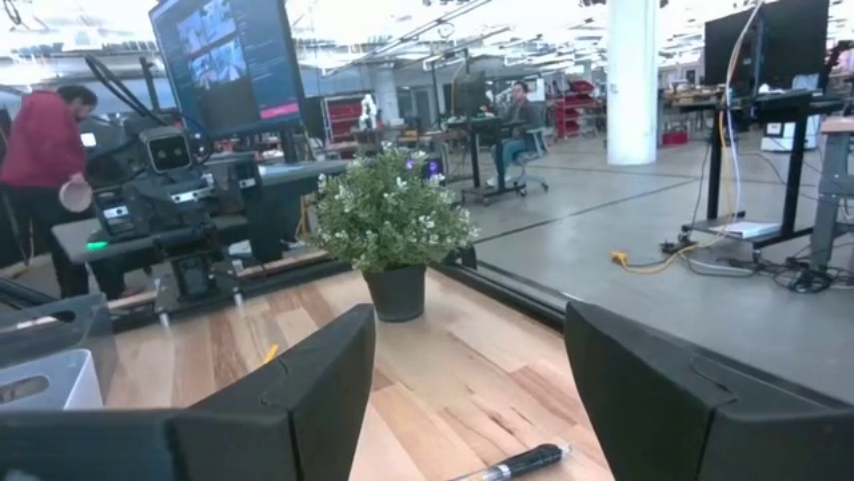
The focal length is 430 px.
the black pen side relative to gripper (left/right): Right
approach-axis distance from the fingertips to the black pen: 0.144m
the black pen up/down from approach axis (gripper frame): Down: 0.200m
